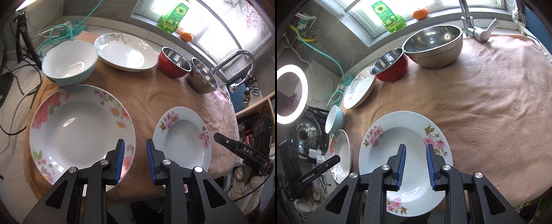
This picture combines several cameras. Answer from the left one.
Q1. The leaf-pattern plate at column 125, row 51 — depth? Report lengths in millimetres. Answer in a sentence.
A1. Looking through the camera, the leaf-pattern plate at column 125, row 51 is about 277 millimetres away.

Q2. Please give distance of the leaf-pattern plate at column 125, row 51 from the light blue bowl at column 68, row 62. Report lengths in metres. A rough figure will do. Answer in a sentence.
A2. The light blue bowl at column 68, row 62 lies at a distance from the leaf-pattern plate at column 125, row 51 of about 0.17 metres.

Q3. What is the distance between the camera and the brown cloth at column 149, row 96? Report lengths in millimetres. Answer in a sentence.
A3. From the lens, the brown cloth at column 149, row 96 is about 245 millimetres away.

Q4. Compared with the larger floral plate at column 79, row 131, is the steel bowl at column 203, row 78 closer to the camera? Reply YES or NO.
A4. NO.

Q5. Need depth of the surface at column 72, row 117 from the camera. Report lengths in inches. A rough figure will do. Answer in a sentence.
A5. The surface at column 72, row 117 is at a depth of 6 inches.

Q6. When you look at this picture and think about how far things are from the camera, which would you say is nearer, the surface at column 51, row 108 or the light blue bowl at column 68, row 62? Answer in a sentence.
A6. Between the surface at column 51, row 108 and the light blue bowl at column 68, row 62, the one closer to the camera is the surface at column 51, row 108.

